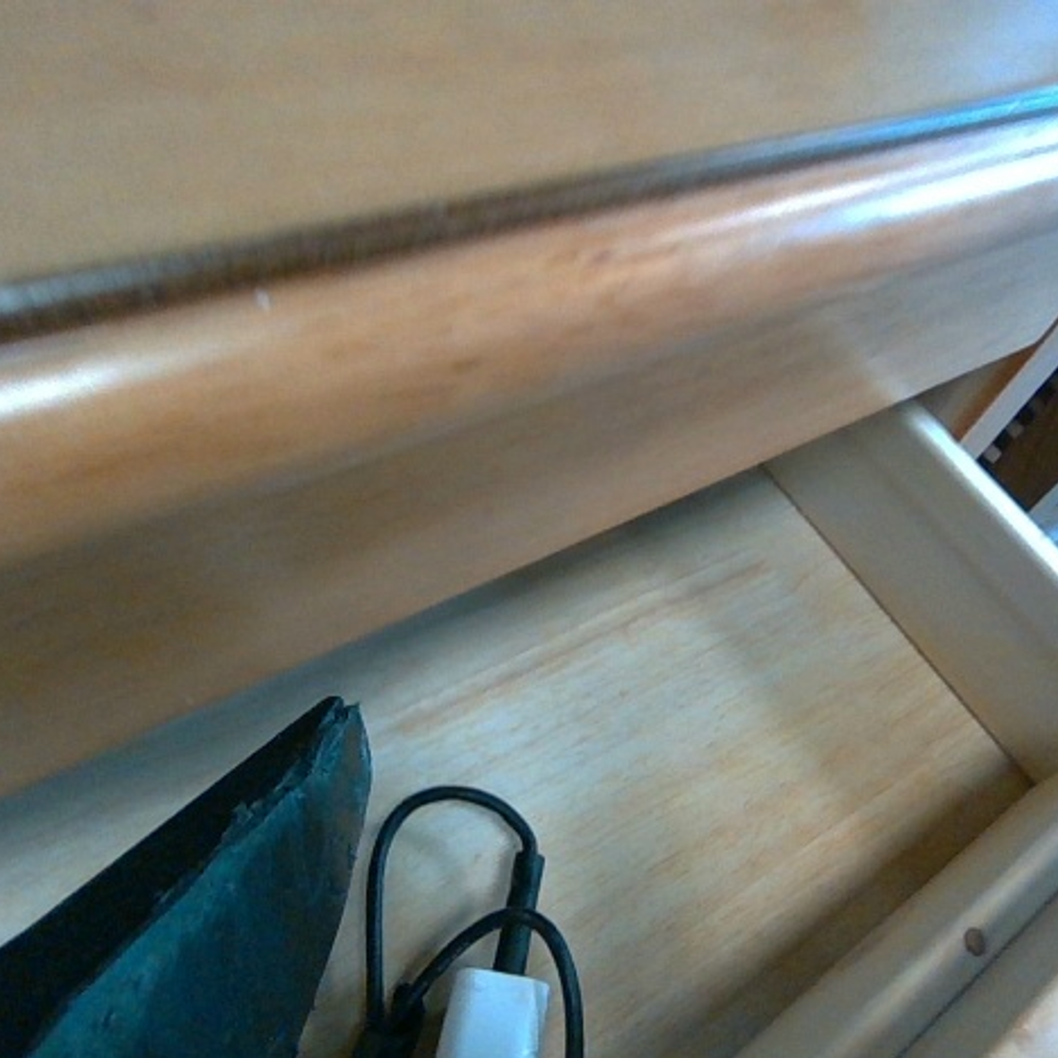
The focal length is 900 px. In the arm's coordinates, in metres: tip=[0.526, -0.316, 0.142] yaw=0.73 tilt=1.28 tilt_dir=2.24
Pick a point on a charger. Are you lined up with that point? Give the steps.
Charger: at (484, 1029)
Spot straight below the gripper: (530, 1052)
Offset right in the picture ≈ -0.012 m
Offset up in the picture ≈ 0.004 m
Picture right, in the arm's axes = (cos(yaw), sin(yaw)) = (cos(0.73), sin(0.73)) = (0.745, 0.667)
Picture up, in the arm's axes = (-sin(yaw), cos(yaw)) = (-0.667, 0.745)
Move = offset right × picture right + offset up × picture up = -0.012 × (0.745, 0.667) + 0.004 × (-0.667, 0.745) = (-0.012, -0.005) m
Goal = tip + move = (0.526, -0.316) + (-0.012, -0.005) = (0.514, -0.321) m
Length of the move = √((-0.012)² + (-0.005)²) = 0.013 m
Lined up (within 0.02 m)? 0.013 < 0.02, so yes
